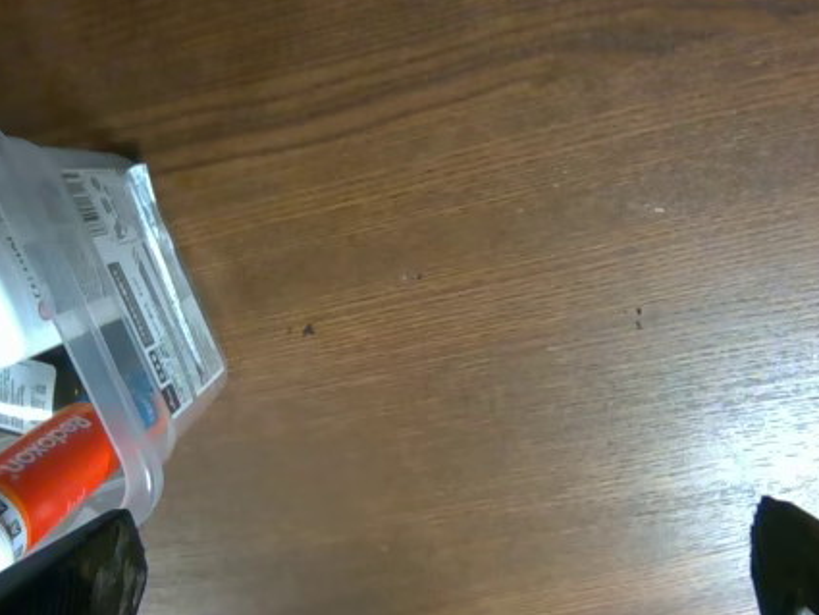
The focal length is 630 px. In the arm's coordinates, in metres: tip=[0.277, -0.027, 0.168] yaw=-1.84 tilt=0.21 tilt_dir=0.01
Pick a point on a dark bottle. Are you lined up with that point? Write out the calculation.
Dark bottle: pixel (10, 398)
Where the gripper would land: (448, 303)
Offset right in the picture ≈ -0.178 m
Offset up in the picture ≈ -0.036 m
Picture right, in the arm's axes = (cos(yaw), sin(yaw)) = (cos(-1.84), sin(-1.84)) = (-0.266, -0.964)
Picture up, in the arm's axes = (-sin(yaw), cos(yaw)) = (0.964, -0.266)
Move = offset right × picture right + offset up × picture up = -0.178 × (-0.266, -0.964) + (-0.036) × (0.964, -0.266) = (0.013, 0.181) m
Goal = tip + move = (0.277, -0.027) + (0.013, 0.181) = (0.290, 0.154) m
Distance to move = √(0.013² + 0.181²) = 0.181 m
Lined up (within 0.02 m)? 0.181 ≥ 0.02, so no
